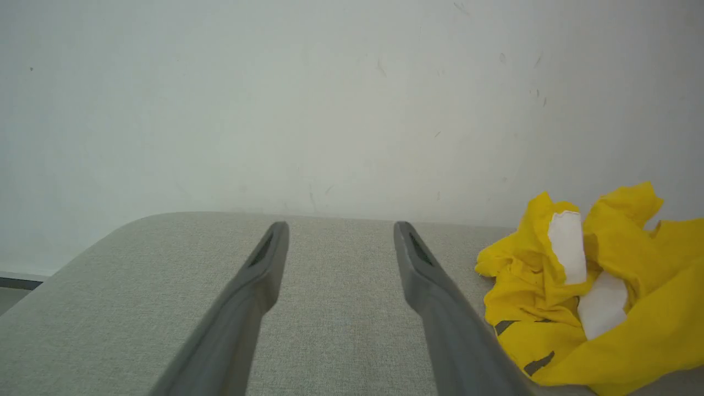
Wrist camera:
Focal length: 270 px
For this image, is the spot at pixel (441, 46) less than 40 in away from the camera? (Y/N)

Y

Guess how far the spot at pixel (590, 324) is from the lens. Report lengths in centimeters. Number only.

22.3

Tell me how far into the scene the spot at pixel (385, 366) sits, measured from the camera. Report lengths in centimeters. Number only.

20.5

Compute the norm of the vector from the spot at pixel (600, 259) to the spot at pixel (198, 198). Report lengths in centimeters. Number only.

64.6

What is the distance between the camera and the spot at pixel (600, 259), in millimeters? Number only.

236

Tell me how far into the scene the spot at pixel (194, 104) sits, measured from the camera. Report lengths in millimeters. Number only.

487

